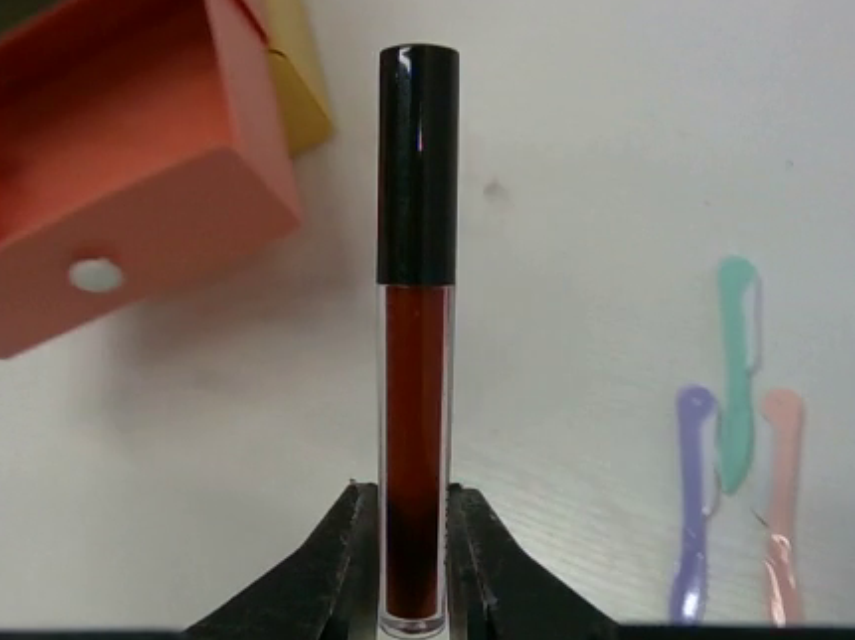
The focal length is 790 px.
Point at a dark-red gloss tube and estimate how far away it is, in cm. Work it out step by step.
Pixel: (416, 74)
Edges: (412, 637), (419, 44)
Size in pixels = √((419 − 412)² + (637 − 44)²) = 593 px
Physical size ≈ 10.2 cm
Distance from the camera = focal length × physical size / size in pixels = 790 × 10.2 / 593 = 13.6 cm
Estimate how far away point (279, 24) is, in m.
0.430
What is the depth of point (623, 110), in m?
0.400
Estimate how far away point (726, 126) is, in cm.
37.5
